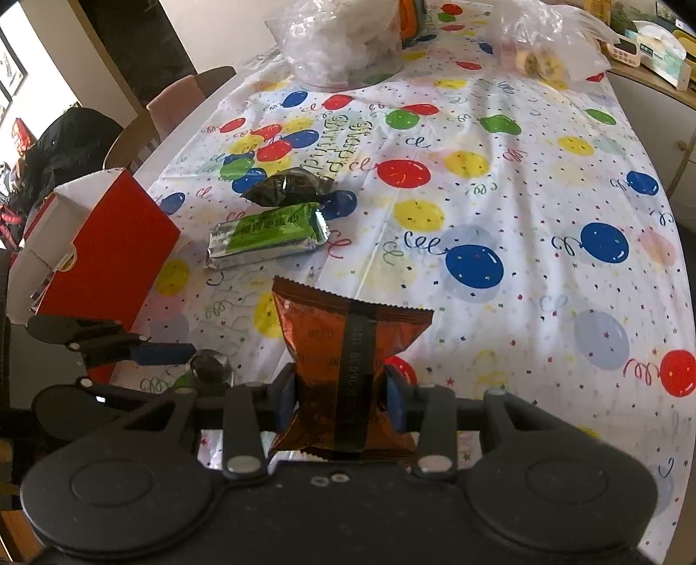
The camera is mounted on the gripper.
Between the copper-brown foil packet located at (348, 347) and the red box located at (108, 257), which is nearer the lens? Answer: The copper-brown foil packet is closer to the camera.
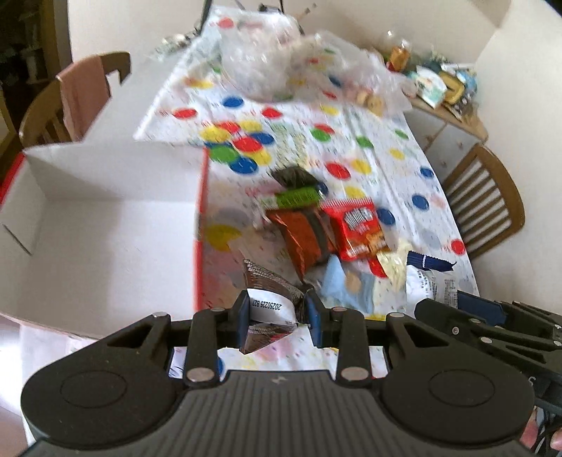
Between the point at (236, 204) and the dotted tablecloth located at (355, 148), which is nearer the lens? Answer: The point at (236, 204) is closer to the camera.
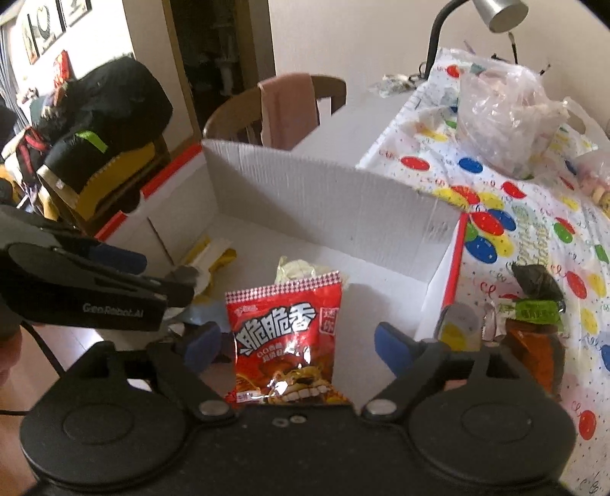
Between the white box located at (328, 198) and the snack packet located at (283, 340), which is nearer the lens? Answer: The snack packet is closer to the camera.
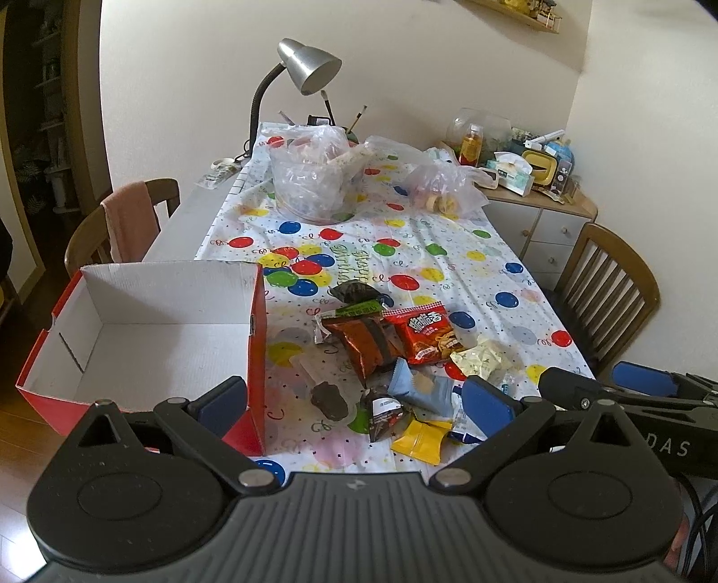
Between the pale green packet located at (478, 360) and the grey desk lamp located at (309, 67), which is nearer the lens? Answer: The pale green packet is closer to the camera.
